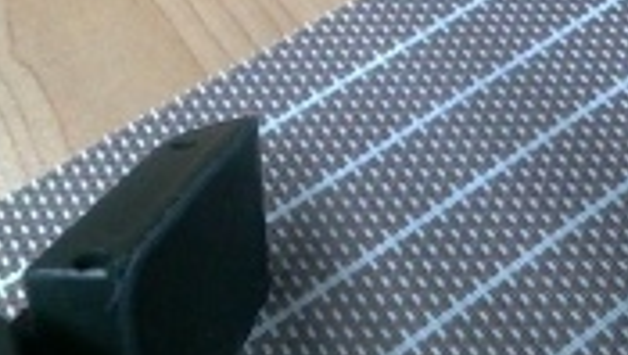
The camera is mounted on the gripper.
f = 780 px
<question>What's the z-distance of the point at (410, 170) from the camera?</question>
<answer>about 11.1 centimetres</answer>
<question>Depth reading at the point at (597, 234)?</question>
<answer>about 10.2 centimetres</answer>
<question>Pick the farther one: the point at (116, 338) or the point at (249, 73).</question>
<answer>the point at (249, 73)</answer>
<question>Estimate the true distance between the point at (597, 234) and the point at (116, 338).</question>
<answer>about 6.5 centimetres</answer>
<question>How far away from the viewer does the point at (410, 249) sit?</question>
<answer>about 10.6 centimetres</answer>
<question>Could you tell me how far apart the point at (468, 338) and the point at (410, 249) really are?</question>
<answer>about 1.4 centimetres</answer>
